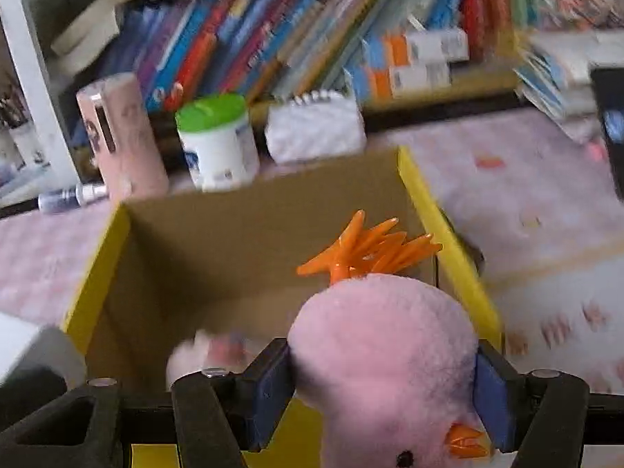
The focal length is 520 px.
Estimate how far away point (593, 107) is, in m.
0.560
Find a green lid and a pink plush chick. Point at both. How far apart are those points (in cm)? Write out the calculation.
Green lid: at (209, 113), depth ≈ 60.2 cm
Pink plush chick: at (382, 347), depth ≈ 11.8 cm
Difference across the image ≈ 26.6 cm
Depth difference = 60.2 − 11.8 = 48.4 cm
Distance = √(difference across the image² + depth difference²) = √(26.6² + 48.4²) = 55.2 cm
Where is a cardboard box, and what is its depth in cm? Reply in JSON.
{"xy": [186, 263], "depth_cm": 42.5}
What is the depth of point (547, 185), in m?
0.561
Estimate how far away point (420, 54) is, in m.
0.719
